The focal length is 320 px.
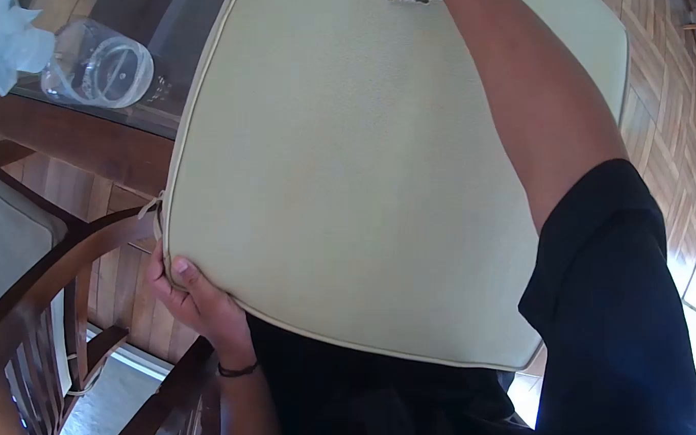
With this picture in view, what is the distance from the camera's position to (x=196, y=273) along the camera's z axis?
0.897ft

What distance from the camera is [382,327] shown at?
30.2 centimetres

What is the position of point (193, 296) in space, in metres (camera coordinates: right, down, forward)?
(-0.150, 0.074, 0.273)

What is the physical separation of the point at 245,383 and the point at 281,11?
0.37 meters

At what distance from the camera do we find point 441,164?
0.27 m

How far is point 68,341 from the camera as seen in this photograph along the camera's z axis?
44.9 centimetres

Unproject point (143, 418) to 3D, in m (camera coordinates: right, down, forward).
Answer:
(-0.218, 0.206, 0.229)

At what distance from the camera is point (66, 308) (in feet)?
1.45

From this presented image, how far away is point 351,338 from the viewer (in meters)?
0.30

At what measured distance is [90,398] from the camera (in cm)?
96.8

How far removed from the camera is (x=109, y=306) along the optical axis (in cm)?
87.4

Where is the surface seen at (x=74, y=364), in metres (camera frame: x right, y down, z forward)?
(-0.653, 0.328, 0.472)

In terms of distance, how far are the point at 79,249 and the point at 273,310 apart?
0.43 metres

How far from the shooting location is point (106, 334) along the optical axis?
2.579 feet
